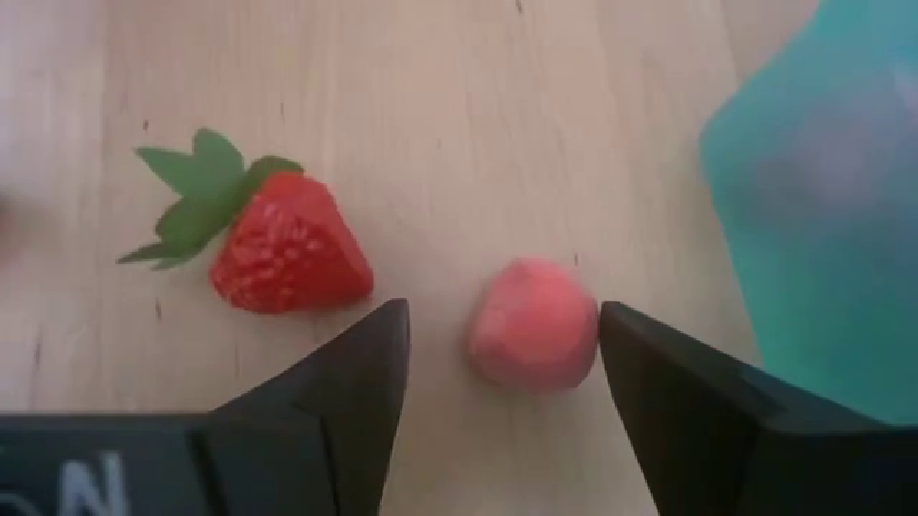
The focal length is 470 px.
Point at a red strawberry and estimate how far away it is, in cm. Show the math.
Location: (291, 265)
Edge pixels: (216, 290), (343, 222)
Size in the image = sqrt((343 - 216)^2 + (290 - 222)^2) = 144 px
Physical size: about 3.0 cm
Distance from the camera = focal length * physical size / size in the image = 470 * 3.0 / 144 = 9.8 cm
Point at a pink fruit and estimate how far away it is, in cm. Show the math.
Location: (534, 330)
Edge pixels: (510, 386), (568, 272)
Size in the image = sqrt((568 - 510)^2 + (386 - 272)^2) = 128 px
Physical size: about 3.1 cm
Distance from the camera = focal length * physical size / size in the image = 470 * 3.1 / 128 = 11.4 cm
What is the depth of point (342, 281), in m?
0.10
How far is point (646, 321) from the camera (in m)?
0.09
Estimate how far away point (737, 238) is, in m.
0.14
